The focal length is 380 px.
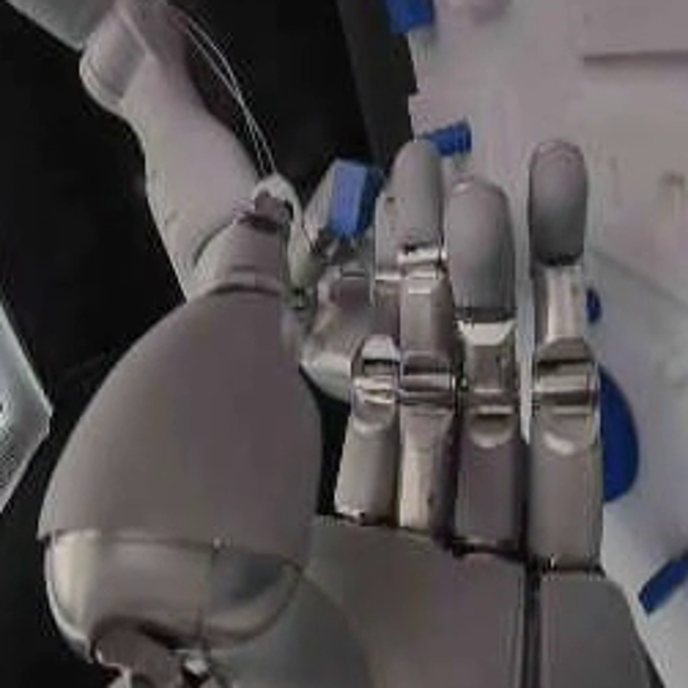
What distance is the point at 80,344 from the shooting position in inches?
51.03

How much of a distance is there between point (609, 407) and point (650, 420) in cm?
2.3

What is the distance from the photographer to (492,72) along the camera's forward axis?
174mm

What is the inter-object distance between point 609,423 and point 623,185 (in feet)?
0.289

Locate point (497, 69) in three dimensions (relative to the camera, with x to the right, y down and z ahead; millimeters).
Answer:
(83, -114, 168)

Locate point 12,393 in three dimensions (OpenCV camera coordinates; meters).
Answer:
(-1.432, 0.200, 1.235)

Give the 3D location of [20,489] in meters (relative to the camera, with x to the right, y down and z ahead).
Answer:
(-1.219, 0.472, 1.066)

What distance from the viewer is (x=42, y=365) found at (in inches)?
53.69

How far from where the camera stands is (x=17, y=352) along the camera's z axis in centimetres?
133.0

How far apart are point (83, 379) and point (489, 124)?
1.681 metres

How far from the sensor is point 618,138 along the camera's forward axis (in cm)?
10.6

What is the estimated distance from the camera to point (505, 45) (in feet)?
0.500

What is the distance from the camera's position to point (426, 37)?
0.775 feet

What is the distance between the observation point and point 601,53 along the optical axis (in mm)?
96

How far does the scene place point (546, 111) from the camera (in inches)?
5.58

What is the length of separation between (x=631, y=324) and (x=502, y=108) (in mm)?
111
